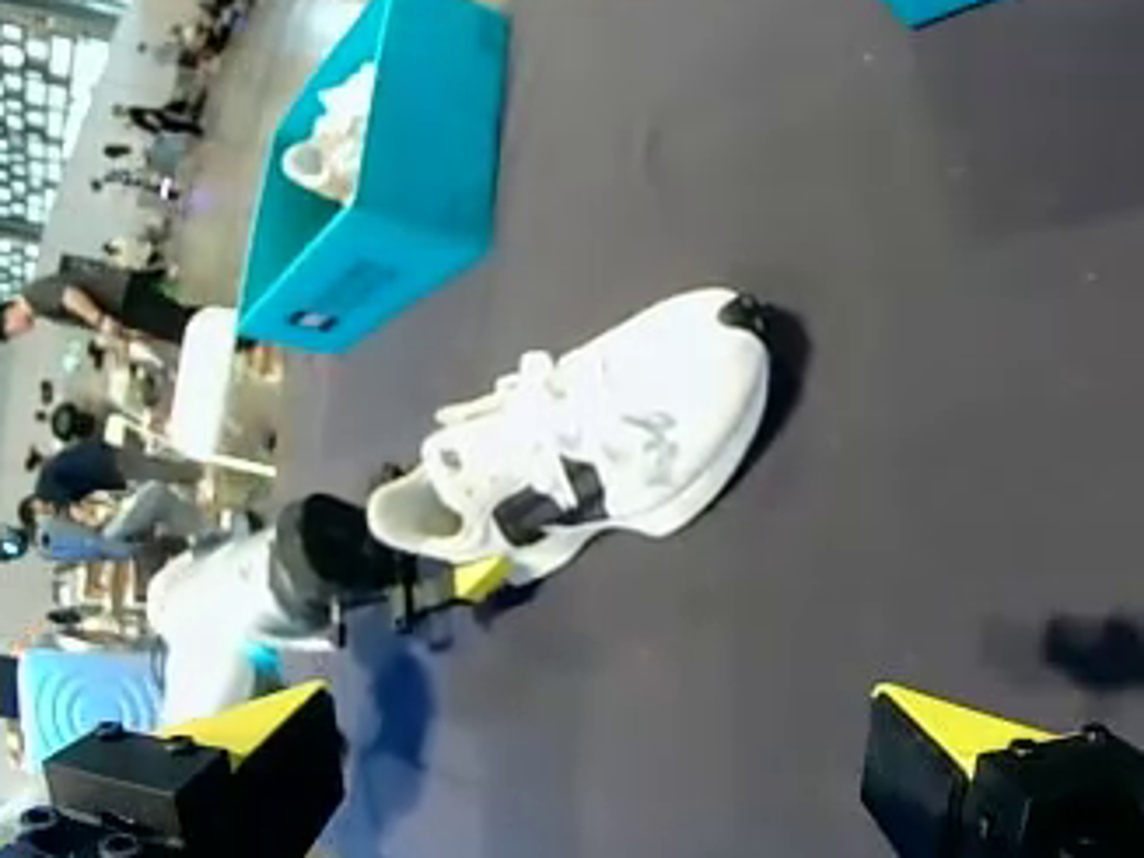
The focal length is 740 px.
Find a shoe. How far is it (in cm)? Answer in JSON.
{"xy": [631, 429], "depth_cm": 37.0}
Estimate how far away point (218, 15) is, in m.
6.24
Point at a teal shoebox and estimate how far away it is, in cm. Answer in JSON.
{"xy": [334, 271], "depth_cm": 66.1}
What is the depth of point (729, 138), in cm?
44.6
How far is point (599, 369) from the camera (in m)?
0.39
